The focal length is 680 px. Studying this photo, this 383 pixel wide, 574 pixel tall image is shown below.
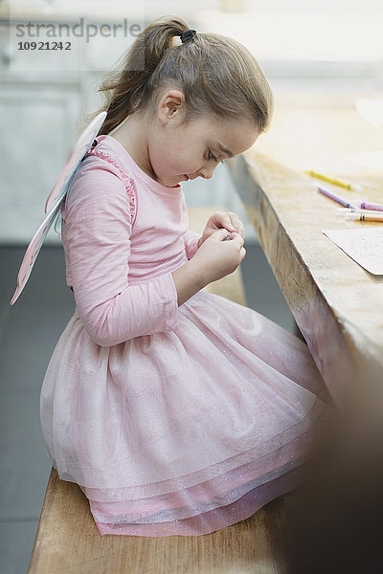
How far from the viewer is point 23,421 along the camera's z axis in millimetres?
1982

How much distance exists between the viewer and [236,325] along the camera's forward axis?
118 centimetres

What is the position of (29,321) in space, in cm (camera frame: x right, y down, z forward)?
(-62, 13, 257)

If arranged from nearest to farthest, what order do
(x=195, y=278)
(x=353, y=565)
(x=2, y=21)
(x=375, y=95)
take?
(x=353, y=565), (x=195, y=278), (x=375, y=95), (x=2, y=21)

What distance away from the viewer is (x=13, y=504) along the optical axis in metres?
1.66

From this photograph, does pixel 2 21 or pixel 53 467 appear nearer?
pixel 53 467

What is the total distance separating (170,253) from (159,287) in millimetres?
160

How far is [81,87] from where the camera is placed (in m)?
3.08

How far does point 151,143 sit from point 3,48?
2.22m

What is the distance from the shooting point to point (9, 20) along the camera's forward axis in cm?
298

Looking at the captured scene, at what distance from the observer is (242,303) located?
1781 mm

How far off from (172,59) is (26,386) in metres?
1.36

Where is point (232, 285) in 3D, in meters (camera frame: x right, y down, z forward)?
(0.11, 0.00, 1.88)

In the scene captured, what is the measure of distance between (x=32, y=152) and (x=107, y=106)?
2059mm

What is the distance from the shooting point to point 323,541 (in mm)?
891

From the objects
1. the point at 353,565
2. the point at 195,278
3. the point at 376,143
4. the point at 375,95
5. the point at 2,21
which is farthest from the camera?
the point at 2,21

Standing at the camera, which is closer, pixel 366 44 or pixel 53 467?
pixel 53 467

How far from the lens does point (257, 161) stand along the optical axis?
5.11 feet

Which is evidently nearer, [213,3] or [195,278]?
[195,278]

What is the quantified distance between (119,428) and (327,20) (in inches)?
108

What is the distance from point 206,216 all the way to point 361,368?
64.9 inches

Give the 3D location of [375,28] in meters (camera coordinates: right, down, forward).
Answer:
(0.87, -1.22, 3.20)

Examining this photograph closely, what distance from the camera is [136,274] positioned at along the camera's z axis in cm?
111
